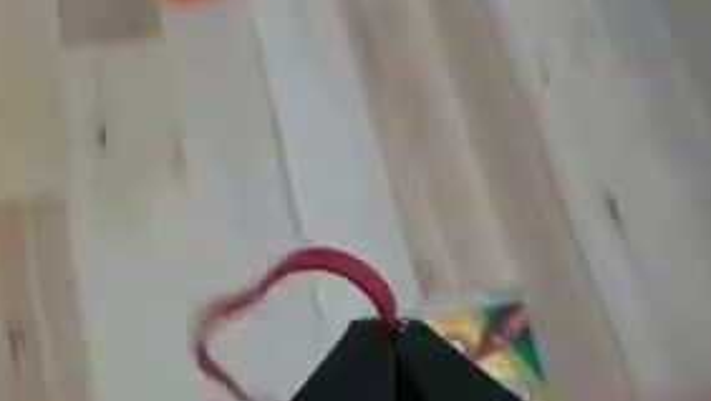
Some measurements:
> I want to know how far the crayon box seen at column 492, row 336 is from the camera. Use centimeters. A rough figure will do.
Around 33 cm.
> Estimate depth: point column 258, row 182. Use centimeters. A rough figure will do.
Point column 258, row 182 sits about 36 cm away.
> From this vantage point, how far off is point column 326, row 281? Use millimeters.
I'd estimate 341 mm.
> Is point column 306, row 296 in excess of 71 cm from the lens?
no
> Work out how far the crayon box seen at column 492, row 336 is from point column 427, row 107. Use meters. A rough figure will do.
That's roughly 0.12 m.
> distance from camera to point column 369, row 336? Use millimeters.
That's 99 mm.
